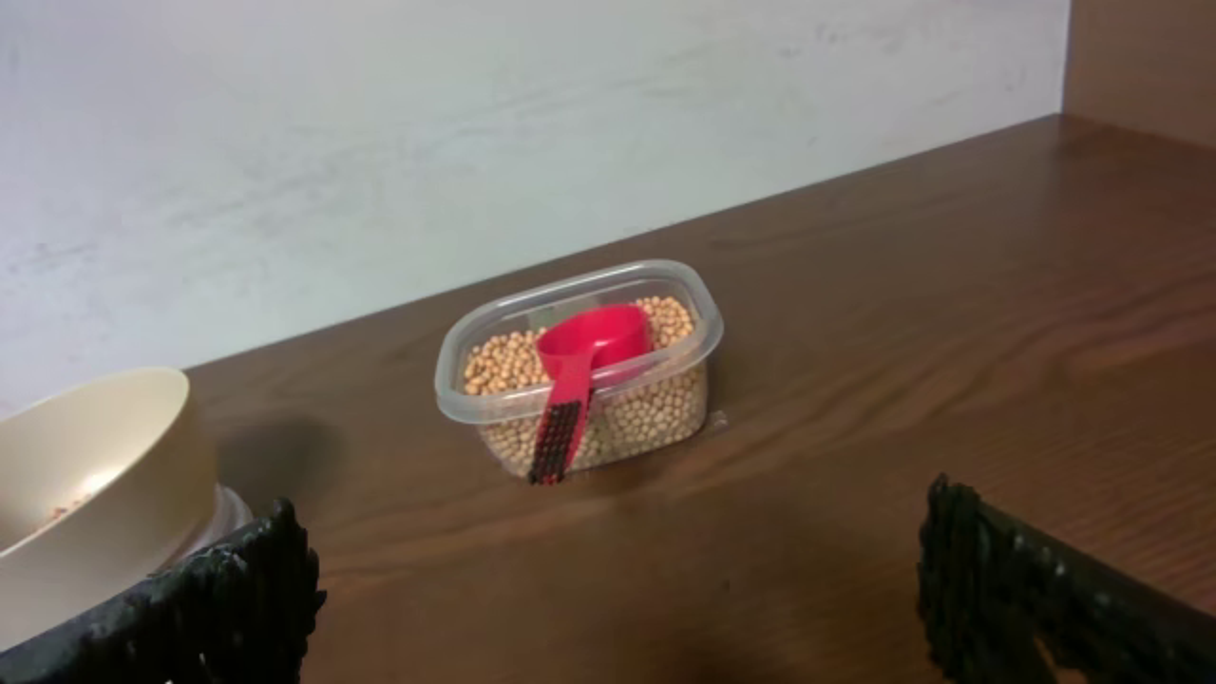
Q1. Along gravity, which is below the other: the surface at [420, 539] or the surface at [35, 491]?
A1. It's the surface at [420, 539].

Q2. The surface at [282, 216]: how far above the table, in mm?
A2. It's 118 millimeters up.

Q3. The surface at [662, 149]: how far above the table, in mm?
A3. It's 76 millimeters up.

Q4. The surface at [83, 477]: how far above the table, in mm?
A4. Its height is 59 millimeters.

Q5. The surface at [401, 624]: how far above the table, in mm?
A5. It's 0 millimeters up.

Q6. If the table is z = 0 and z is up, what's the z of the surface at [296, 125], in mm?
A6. It's 186 millimeters up.

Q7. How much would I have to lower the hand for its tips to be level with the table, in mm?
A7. The tips are 165 millimeters up.

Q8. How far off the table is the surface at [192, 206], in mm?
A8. It's 149 millimeters up.

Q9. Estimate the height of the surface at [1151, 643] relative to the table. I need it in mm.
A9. It's 180 millimeters up.

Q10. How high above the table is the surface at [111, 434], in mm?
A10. It's 76 millimeters up.

